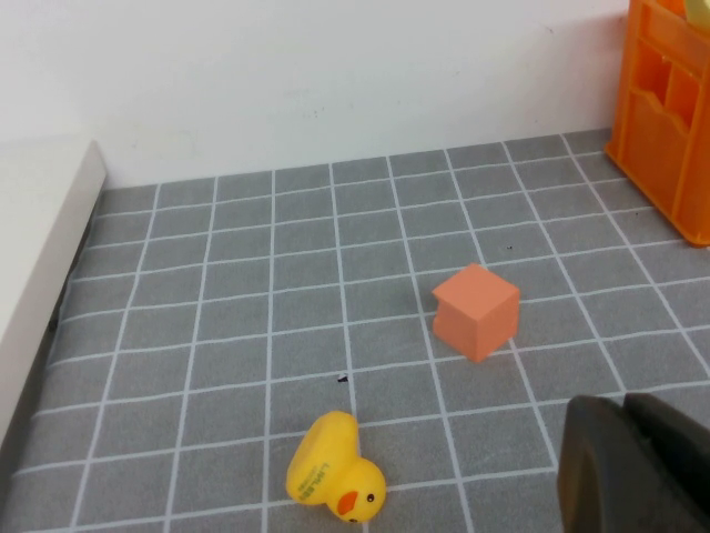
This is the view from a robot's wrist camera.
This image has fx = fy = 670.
The spot at pixel [73, 479] lies at roughly 36.4 centimetres from the camera.
Looking through the camera, the salmon-orange cube at pixel [478, 312] is about 38.0 centimetres away.
The camera is separated from the spot at pixel [287, 298] by 45.8 centimetres.
Going straight from the yellow rubber duck at pixel [334, 480] to the salmon-orange cube at pixel [478, 312] covers 13.1 centimetres.
Of the spot at pixel [227, 47] and the yellow rubber duck at pixel [334, 480], the more remote from the camera is the spot at pixel [227, 47].
The distance between the lens and the spot at pixel [600, 254] is 47.0 centimetres.
In camera coordinates, the spot at pixel [452, 391] has a depth of 39.1 centimetres.
